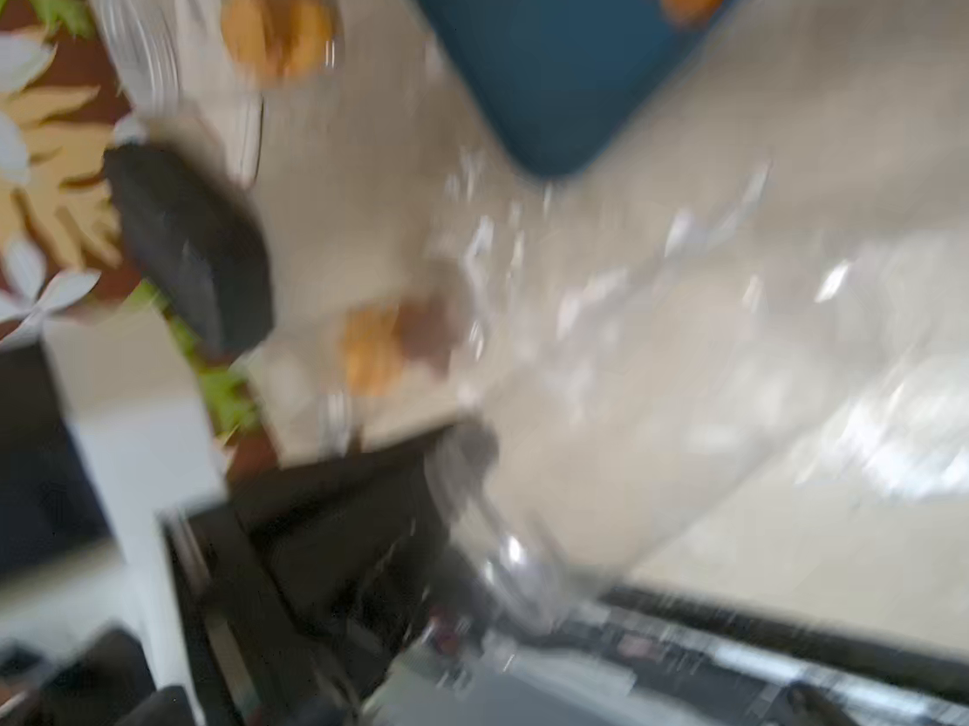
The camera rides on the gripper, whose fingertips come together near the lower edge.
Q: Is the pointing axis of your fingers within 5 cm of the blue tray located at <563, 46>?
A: No.
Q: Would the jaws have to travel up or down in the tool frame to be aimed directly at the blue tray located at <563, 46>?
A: Up.
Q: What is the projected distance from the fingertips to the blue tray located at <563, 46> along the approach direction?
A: 23.6 cm.
